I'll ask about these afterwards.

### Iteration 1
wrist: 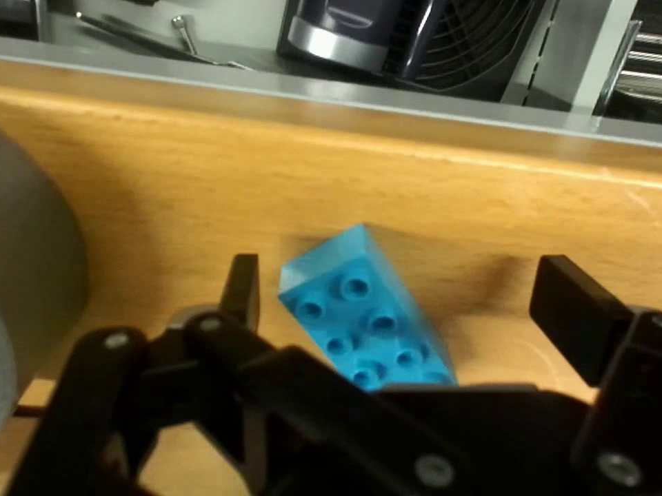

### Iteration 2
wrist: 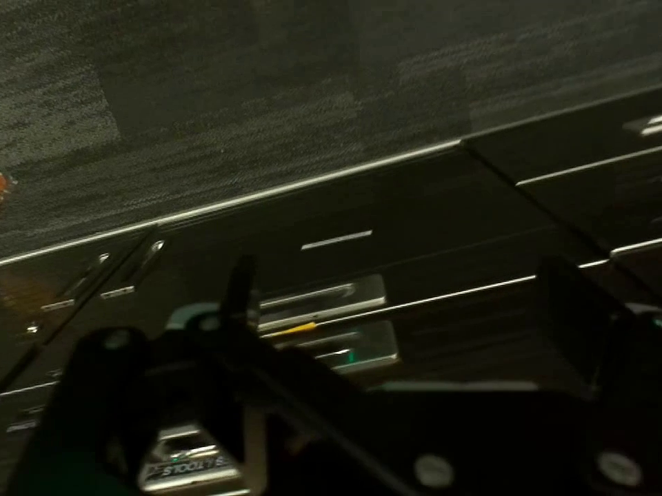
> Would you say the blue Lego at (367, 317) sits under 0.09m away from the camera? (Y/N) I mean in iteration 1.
N
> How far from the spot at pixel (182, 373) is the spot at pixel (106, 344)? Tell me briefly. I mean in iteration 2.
Close to 0.018m.
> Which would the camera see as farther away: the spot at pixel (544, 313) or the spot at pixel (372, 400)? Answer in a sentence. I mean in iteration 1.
It's the spot at pixel (544, 313).
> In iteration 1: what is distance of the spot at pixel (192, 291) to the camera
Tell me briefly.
Maybe 0.180m.
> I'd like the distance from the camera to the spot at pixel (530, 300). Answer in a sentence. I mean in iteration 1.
The camera is 0.182m from the spot at pixel (530, 300).
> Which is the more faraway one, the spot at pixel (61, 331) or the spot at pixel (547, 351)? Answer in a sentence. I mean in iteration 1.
The spot at pixel (547, 351) is further.
